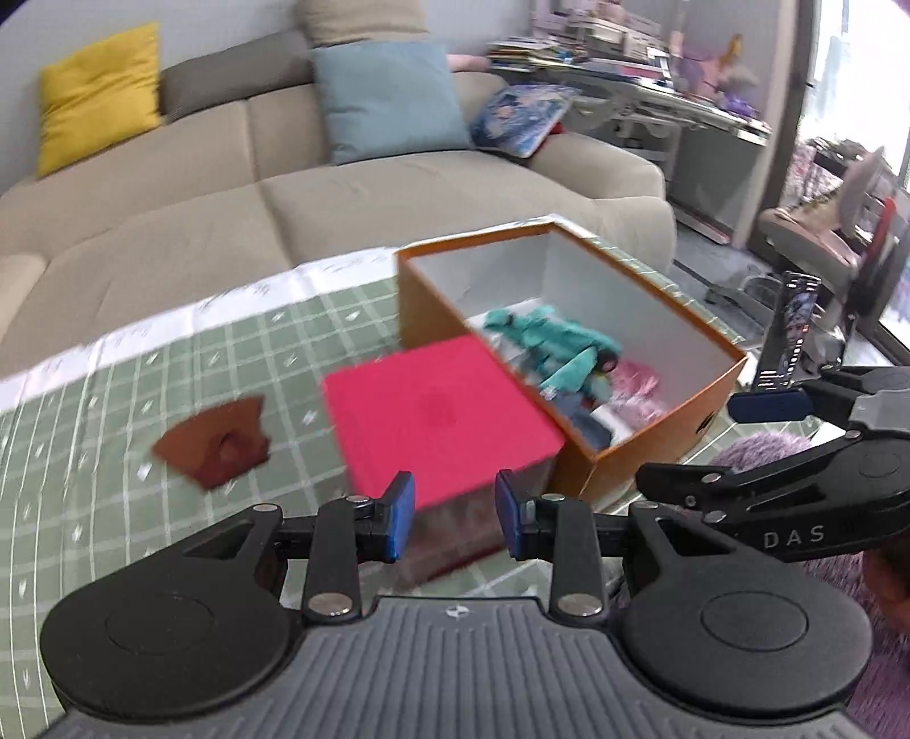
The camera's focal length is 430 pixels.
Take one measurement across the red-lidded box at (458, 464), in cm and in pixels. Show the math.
Physical size ≈ 15.1 cm
Opposite edges: (406, 352), (497, 548)
Apparent size = √((497 − 406)² + (548 − 352)²) = 216 px
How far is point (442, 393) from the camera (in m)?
0.260
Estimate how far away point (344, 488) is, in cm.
33.4
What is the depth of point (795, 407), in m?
0.168
